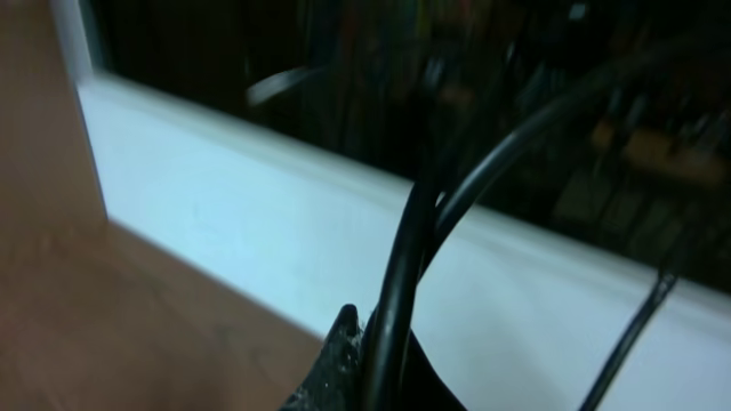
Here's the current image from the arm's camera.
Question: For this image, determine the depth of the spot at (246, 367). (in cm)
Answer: 69.1

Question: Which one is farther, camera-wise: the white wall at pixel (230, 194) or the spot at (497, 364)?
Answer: white wall at pixel (230, 194)

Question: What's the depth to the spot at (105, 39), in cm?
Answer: 83.8

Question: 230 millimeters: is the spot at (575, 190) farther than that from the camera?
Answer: Yep

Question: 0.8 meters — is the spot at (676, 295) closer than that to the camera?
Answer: Yep

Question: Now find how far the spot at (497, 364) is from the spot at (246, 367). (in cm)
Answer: 45.0

